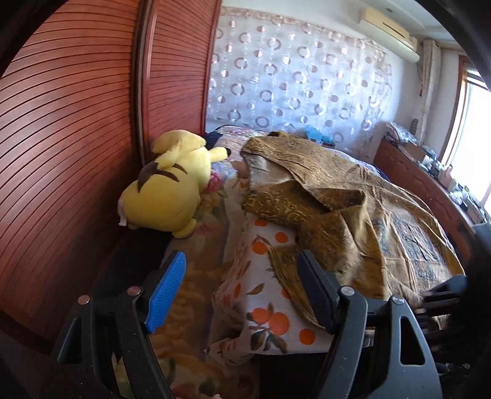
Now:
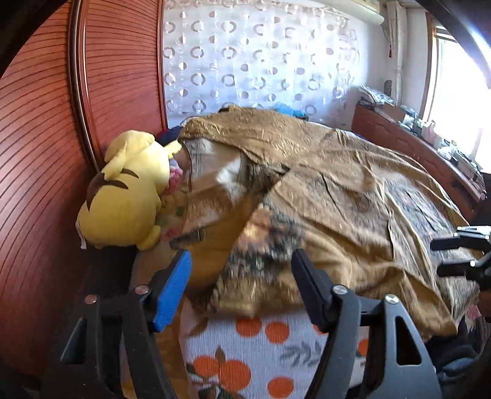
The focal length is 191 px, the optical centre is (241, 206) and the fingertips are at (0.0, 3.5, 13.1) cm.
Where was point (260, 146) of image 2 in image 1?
[303, 171]
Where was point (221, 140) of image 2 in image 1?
[274, 160]
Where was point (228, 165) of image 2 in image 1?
[278, 182]
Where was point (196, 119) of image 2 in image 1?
[255, 138]
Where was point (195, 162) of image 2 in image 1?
[253, 174]
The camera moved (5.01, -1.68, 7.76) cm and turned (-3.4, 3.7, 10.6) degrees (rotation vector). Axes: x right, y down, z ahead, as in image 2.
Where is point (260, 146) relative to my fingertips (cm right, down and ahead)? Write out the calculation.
In image 1: (303, 171)
Lens distortion: too large to triangulate
Estimated depth: about 27.0 cm
Right of the camera: about 2.8 cm
Down from the camera: about -8.8 cm
Offset = (right, down, depth) - fingertips = (2.8, -8.8, 27.0) - (0.0, 3.5, 13.1) = (2.8, -12.3, 13.9) cm
Would the fingertips close on that exact spot? no
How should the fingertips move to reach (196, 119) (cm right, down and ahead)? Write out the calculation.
In image 1: (255, 138)
Lens distortion: too large to triangulate
Estimated depth: about 28.2 cm
Right of the camera: about -7.3 cm
Down from the camera: about -14.2 cm
Offset = (right, down, depth) - fingertips = (-7.3, -14.2, 28.2) - (0.0, 3.5, 13.1) = (-7.3, -17.7, 15.1) cm
Would the fingertips close on that exact spot? no
